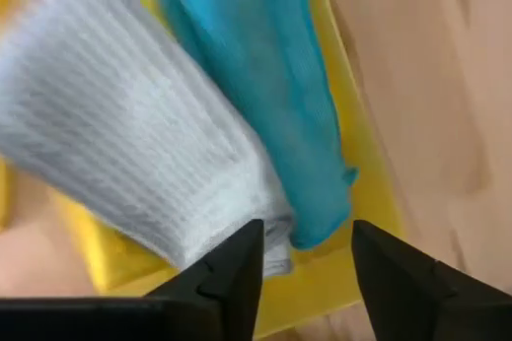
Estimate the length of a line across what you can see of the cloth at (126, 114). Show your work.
True size ≈ 13.1 cm
Edges: (3, 34), (292, 222)
Size in pixels = √((292 - 3)² + (222 - 34)²) = 345 px
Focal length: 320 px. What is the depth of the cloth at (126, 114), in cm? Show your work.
Distance = focal length × true size / size in pixels = 320 × 13.1 / 345 = 12.2 cm
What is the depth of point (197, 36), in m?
0.123
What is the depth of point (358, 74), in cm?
22.9
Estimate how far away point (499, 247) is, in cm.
25.3
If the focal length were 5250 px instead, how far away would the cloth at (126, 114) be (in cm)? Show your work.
Distance = focal length × true size / size in pixels = 5250 × 13.1 / 345 = 199.3 cm
